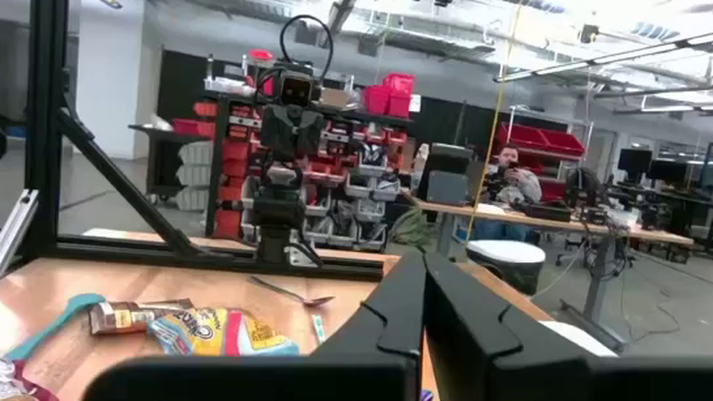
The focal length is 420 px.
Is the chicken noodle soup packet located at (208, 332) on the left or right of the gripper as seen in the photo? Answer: left
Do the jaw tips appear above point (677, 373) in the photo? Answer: yes
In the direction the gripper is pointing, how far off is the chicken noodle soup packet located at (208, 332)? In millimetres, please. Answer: around 258 mm
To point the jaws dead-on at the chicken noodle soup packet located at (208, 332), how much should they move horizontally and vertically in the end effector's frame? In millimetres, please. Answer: 187 mm to the left; 226 mm down
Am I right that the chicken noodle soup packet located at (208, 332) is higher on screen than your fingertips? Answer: no
